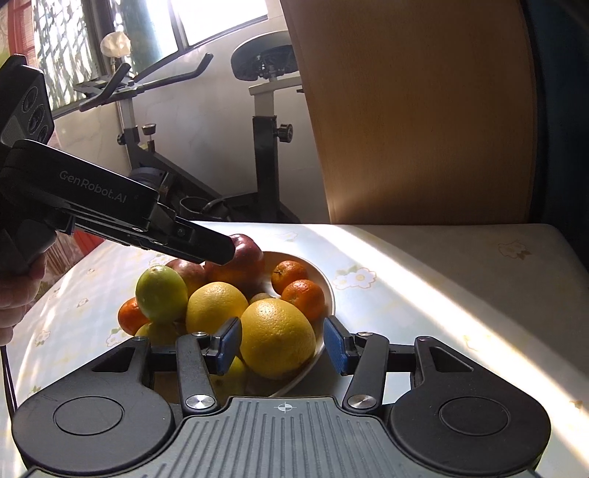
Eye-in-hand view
The direct distance between the point at (204,94) and the exercise bike at (257,121) works out to 50.6cm.
The camera is separated from the exercise bike at (257,121) by 68.8cm.
Relative to the camera, the green apple at (161,293) sits at a depth of 20.1cm.
Measured in 3D, the distance from the green apple at (161,293) to the white bowl at (326,291) is 13.7cm.
The image puts the white bowl at (326,291) at a depth of 23.0cm.
Going straight from the point at (139,159) to the point at (208,392) covers 112.5cm.
The difference in camera distance, the point at (204,94) minus the point at (163,333), is 77.2cm.
